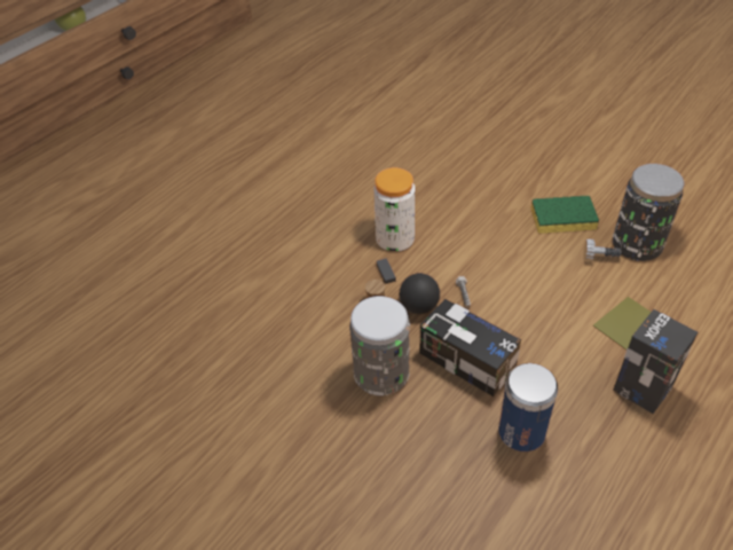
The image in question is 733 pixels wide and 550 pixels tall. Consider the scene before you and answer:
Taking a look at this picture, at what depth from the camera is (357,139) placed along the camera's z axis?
1.51 metres

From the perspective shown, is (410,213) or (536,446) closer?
(536,446)

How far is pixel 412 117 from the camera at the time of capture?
155.0cm

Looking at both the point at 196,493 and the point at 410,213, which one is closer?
the point at 196,493

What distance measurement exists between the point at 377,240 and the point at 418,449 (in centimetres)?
40.9

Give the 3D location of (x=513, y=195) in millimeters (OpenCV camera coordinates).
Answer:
(276, -149, 1366)

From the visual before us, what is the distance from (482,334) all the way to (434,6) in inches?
44.63

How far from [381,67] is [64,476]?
44.06 inches

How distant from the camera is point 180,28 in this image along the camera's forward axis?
66.43 inches

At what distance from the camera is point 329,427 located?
1.04 meters

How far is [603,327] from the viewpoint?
44.94 inches

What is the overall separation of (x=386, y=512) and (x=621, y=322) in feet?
1.59

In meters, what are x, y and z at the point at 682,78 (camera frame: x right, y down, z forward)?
(0.696, -0.433, 1.607)

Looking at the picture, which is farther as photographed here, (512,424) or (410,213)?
(410,213)

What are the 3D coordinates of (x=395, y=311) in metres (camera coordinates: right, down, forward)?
(0.040, 0.050, 1.009)

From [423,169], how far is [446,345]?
48.3cm

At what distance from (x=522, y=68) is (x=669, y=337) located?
892mm

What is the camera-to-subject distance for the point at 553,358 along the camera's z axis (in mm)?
1108

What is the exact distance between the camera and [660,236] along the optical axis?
3.906ft

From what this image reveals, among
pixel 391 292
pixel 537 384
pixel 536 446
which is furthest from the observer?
pixel 391 292

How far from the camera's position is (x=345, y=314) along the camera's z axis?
118.5 centimetres

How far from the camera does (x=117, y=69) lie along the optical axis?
5.250 feet

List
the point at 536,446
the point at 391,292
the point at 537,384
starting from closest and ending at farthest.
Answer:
the point at 537,384, the point at 536,446, the point at 391,292
